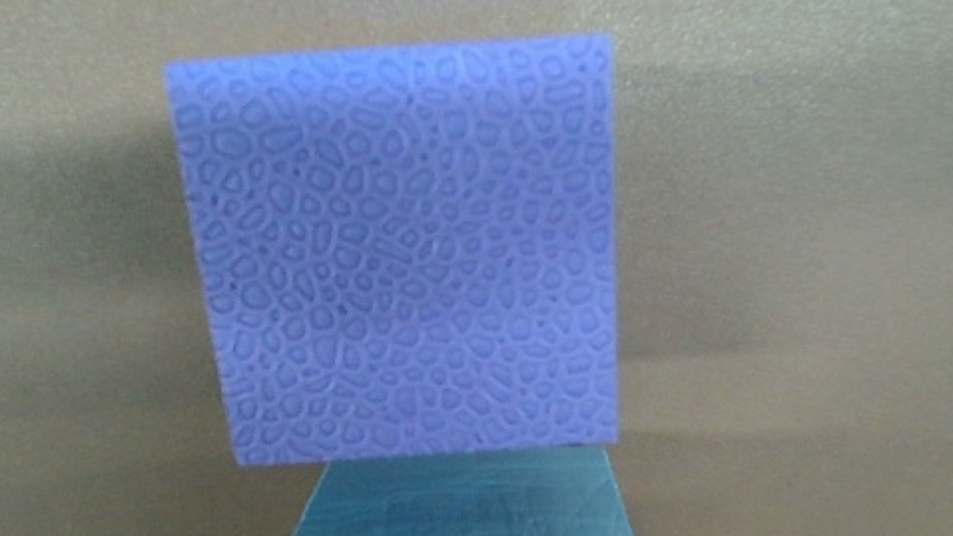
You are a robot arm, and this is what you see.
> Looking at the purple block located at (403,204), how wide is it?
58 mm
